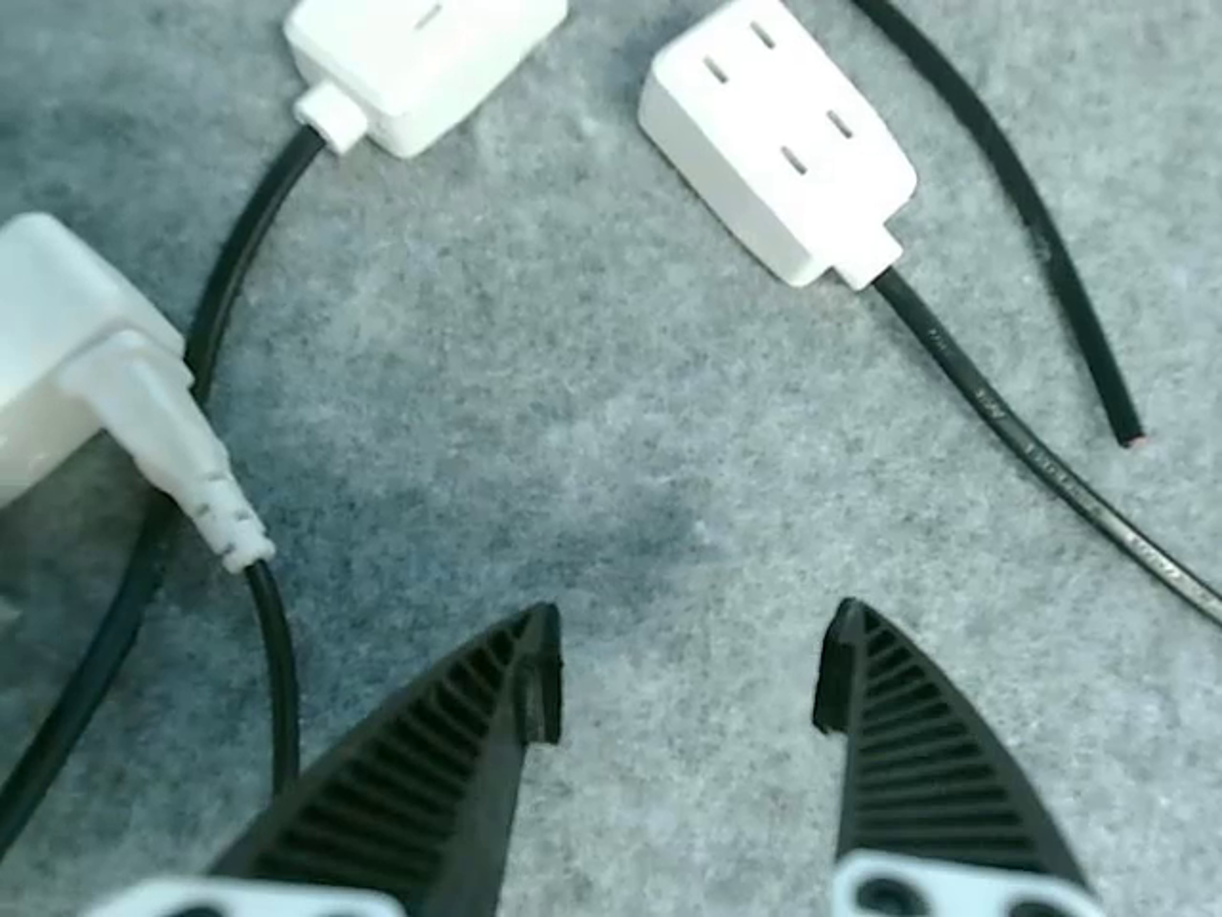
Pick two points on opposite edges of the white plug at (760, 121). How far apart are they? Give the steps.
Physical size ~ 5.6 cm
Edges: (685, 33), (885, 267)
Size in the image = sqrt((885 - 685)**2 + (267 - 33)**2) = 308 px
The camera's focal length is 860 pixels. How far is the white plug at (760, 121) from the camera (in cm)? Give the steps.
Distance from the camera = focal length * physical size / size in the image = 860 * 5.6 / 308 = 15.6 cm
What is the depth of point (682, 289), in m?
0.164
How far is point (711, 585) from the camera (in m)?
0.153
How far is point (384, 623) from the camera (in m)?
0.147
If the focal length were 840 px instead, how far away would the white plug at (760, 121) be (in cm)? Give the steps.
Distance from the camera = focal length * physical size / size in the image = 840 * 5.6 / 308 = 15.3 cm
